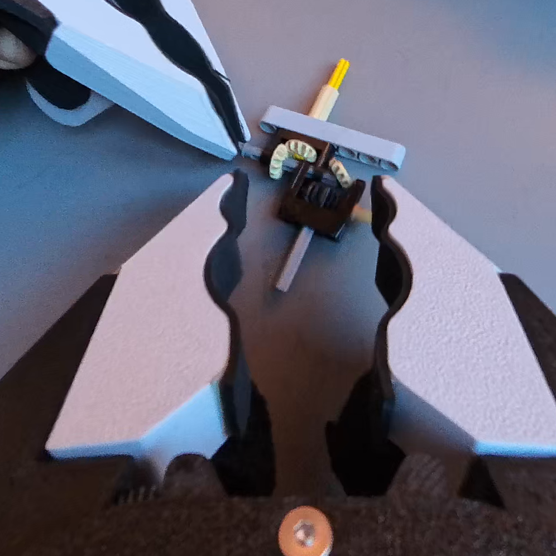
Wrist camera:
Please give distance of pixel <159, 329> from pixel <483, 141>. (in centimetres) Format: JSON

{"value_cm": 13.3}

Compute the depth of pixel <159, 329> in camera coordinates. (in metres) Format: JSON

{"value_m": 0.084}

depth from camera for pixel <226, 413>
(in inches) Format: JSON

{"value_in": 3.0}

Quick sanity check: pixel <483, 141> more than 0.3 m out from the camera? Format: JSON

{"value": false}

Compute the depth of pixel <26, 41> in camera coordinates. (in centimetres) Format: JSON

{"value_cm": 12.9}

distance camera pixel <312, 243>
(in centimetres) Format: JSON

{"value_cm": 16.0}

